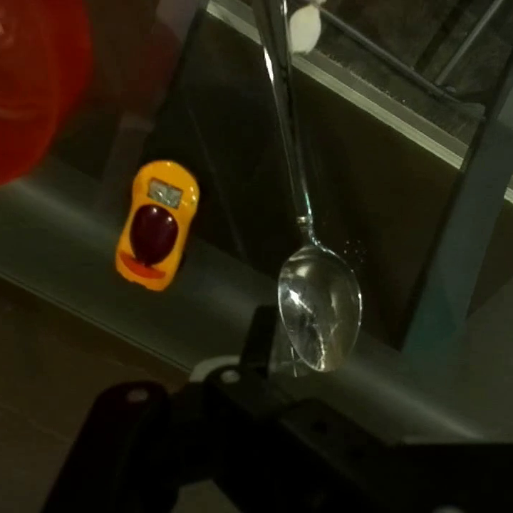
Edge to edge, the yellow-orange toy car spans 2.9 cm.
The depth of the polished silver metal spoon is 24.9 cm.
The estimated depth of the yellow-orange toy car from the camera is 24.8 cm.
